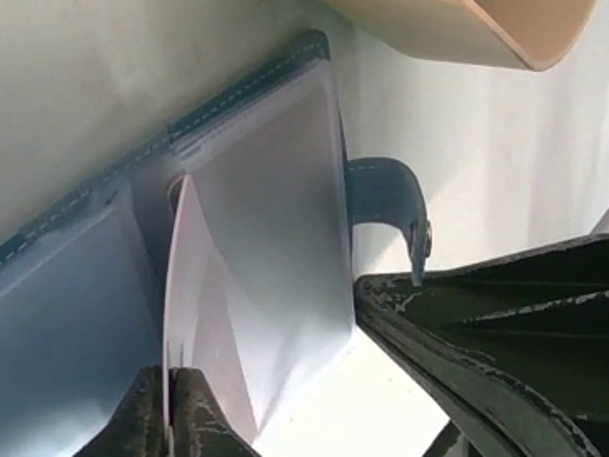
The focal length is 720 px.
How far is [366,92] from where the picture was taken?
21.9cm

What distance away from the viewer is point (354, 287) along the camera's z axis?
0.230 m

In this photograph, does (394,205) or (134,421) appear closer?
(134,421)

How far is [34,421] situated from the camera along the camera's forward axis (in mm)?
130

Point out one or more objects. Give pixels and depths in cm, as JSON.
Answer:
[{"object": "upright whitish credit card", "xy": [199, 309], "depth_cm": 16.4}]

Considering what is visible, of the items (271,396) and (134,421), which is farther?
(271,396)

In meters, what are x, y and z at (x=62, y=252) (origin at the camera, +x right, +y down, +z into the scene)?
(-0.045, 0.004, 0.130)

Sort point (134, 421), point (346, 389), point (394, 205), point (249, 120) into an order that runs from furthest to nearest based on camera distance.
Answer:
1. point (346, 389)
2. point (394, 205)
3. point (249, 120)
4. point (134, 421)

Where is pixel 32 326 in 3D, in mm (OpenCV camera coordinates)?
(-50, 18, 125)

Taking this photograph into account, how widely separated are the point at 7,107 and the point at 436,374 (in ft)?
0.441

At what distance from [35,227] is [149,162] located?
2.8 centimetres

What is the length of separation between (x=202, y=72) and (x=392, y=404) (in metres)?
0.179

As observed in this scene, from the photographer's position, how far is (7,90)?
12.1 centimetres

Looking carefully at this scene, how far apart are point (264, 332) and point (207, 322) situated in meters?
0.027

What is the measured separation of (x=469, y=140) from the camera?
11.34 inches

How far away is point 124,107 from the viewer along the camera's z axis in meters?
0.144

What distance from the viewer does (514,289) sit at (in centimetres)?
21.7

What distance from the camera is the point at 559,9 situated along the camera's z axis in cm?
21.5
